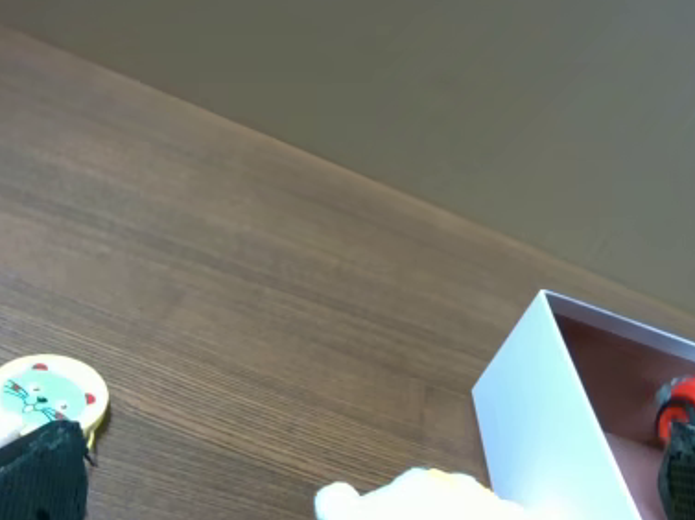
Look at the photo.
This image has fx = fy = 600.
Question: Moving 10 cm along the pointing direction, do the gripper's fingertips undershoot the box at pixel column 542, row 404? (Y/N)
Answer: Y.

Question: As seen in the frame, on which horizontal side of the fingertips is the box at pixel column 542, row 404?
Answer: right

